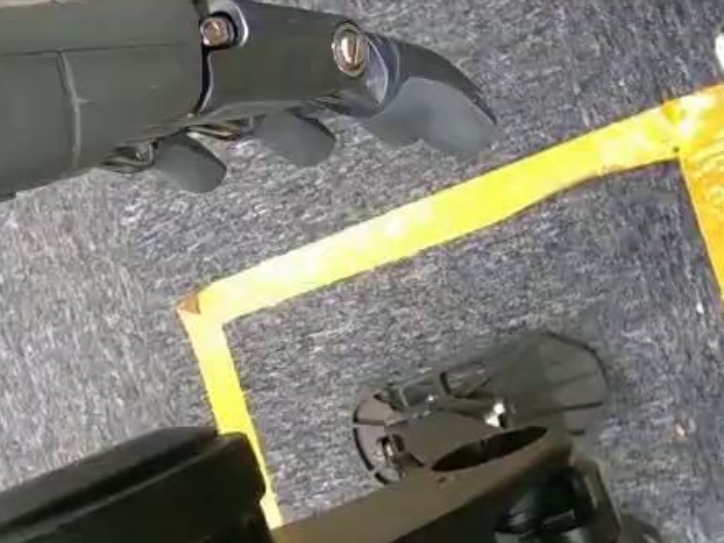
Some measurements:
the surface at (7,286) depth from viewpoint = 0.88 metres.
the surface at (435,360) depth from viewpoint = 0.67 metres.
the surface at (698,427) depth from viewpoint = 0.59 metres.
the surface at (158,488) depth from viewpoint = 0.15 metres.
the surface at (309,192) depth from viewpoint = 0.71 metres.
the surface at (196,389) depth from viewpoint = 0.78 metres.
